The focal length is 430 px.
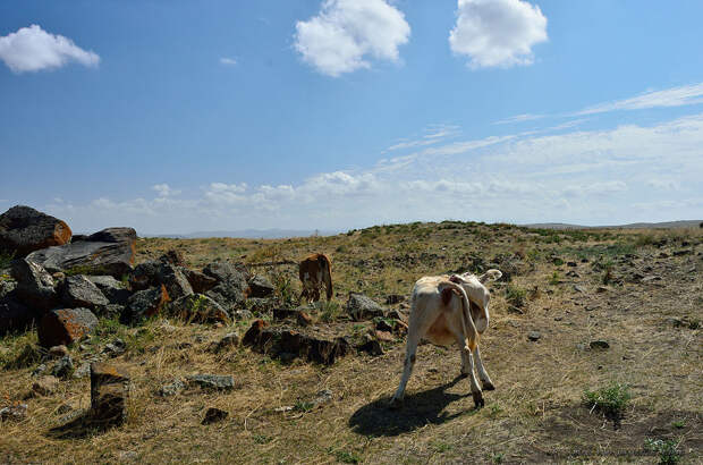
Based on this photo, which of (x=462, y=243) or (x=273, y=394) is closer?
(x=273, y=394)

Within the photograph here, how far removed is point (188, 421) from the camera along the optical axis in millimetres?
4707

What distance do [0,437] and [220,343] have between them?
9.27ft

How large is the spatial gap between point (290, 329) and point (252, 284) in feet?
11.8

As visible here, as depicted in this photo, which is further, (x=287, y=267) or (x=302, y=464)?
(x=287, y=267)

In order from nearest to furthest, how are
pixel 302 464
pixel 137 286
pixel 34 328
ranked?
pixel 302 464 → pixel 34 328 → pixel 137 286

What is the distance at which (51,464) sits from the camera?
3926 millimetres

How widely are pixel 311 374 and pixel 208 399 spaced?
1358 mm

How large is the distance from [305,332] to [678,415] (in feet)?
15.5

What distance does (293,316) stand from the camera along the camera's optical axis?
7957 millimetres

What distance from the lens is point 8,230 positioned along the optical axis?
427 inches

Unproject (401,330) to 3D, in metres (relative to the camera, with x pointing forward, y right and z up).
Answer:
(7.21, 0.84, -1.64)

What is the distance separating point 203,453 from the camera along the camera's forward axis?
4.04m

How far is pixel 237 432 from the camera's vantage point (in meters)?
4.43

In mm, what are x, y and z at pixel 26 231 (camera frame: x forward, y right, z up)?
(10906, -8202, 14)

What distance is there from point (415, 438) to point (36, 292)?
24.6 ft

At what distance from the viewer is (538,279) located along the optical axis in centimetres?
1170

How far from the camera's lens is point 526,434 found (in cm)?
380

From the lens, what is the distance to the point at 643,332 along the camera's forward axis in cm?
664

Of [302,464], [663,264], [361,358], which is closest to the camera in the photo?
[302,464]

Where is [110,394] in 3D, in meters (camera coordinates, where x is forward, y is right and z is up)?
(4.61, -2.57, -1.72)

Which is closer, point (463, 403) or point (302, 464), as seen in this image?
point (302, 464)

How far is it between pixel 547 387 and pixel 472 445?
5.28 ft
